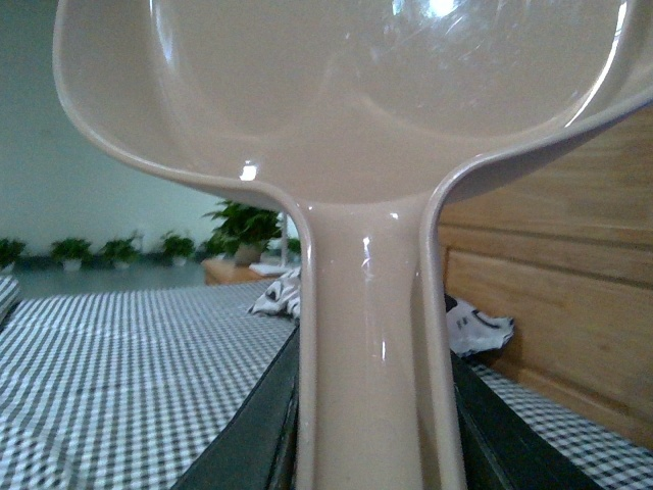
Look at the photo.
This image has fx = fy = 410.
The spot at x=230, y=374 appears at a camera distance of 83.0 centimeters.
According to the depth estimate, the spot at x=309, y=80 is 17.2 centimeters from the camera.
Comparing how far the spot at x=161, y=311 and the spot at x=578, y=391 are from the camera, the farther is the spot at x=161, y=311.
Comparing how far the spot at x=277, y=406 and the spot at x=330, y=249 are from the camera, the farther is the spot at x=330, y=249.
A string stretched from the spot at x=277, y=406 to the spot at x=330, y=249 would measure 3.7 centimeters.
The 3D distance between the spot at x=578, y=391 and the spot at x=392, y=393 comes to 80.7 centimeters.
